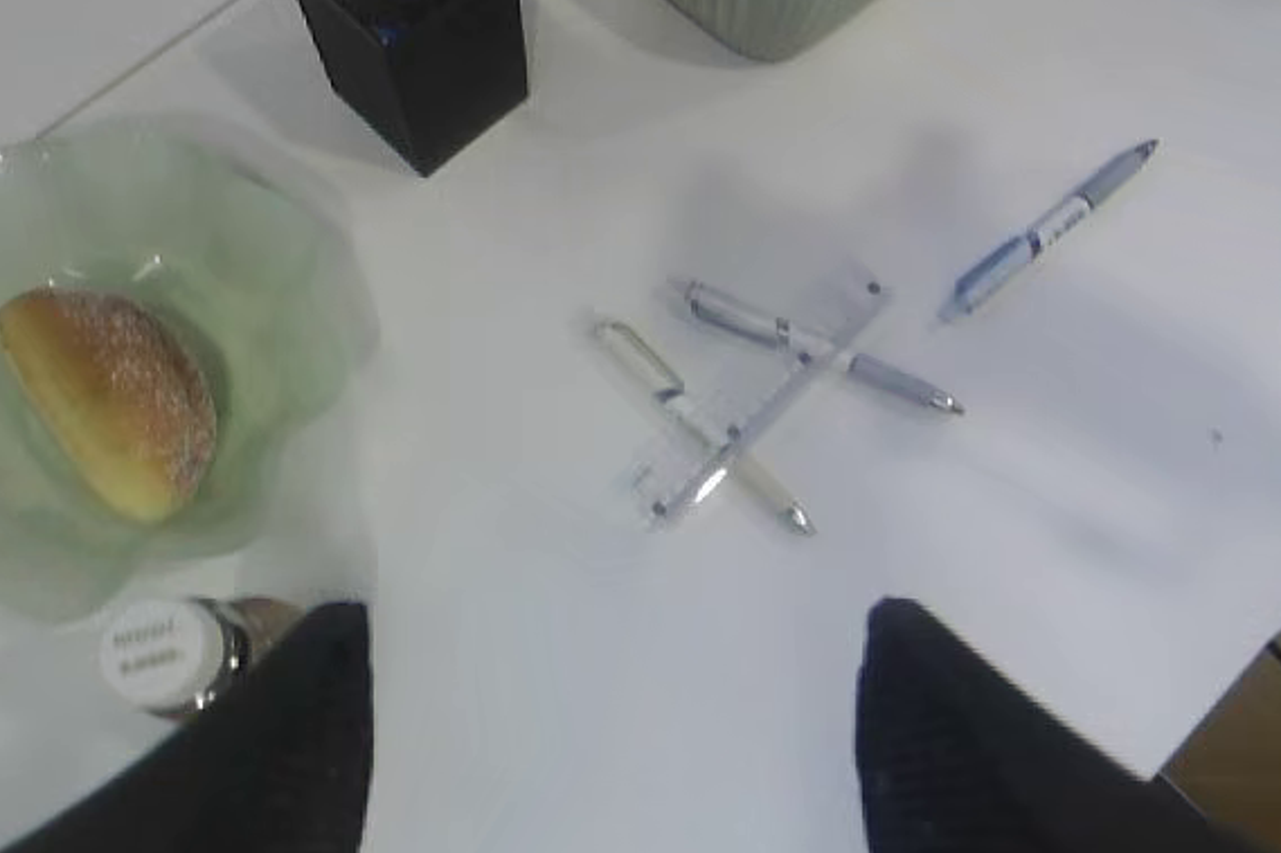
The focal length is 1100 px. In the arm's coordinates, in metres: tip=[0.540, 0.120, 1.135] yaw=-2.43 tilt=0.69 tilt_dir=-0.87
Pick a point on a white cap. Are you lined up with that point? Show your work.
White cap: at (160, 651)
Spot straight below the gripper: (592, 742)
Gap right in the image ~ -0.124 m
Gap up in the image ~ 0.021 m
Image right, in the arm's axes = (cos(yaw), sin(yaw)) = (cos(-2.43), sin(-2.43)) = (-0.757, -0.653)
Image up, in the arm's axes = (-sin(yaw), cos(yaw)) = (0.653, -0.757)
Move = gap right * image right + gap up * image up = -0.124 * (-0.757, -0.653) + 0.021 * (0.653, -0.757) = (0.108, 0.065) m
Target = tip + move = (0.540, 0.120) + (0.108, 0.065) = (0.648, 0.185) m
Distance to move = sqrt(0.108**2 + 0.065**2) = 0.126 m
Lined up (within 0.02 m)? 0.126 >= 0.02, so no
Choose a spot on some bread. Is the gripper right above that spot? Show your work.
Bread: at (106, 374)
Spot straight below the gripper: (592, 742)
Gap right in the image ~ -0.199 m
Gap up in the image ~ 0.140 m
Image right, in the arm's axes = (cos(yaw), sin(yaw)) = (cos(-2.43), sin(-2.43)) = (-0.757, -0.653)
Image up, in the arm's axes = (-sin(yaw), cos(yaw)) = (0.653, -0.757)
Move = gap right * image right + gap up * image up = -0.199 * (-0.757, -0.653) + 0.140 * (0.653, -0.757) = (0.242, 0.024) m
Target = tip + move = (0.540, 0.120) + (0.242, 0.024) = (0.782, 0.144) m
Distance to move = sqrt(0.242**2 + 0.024**2) = 0.243 m
Lined up (within 0.02 m)? 0.243 >= 0.02, so no
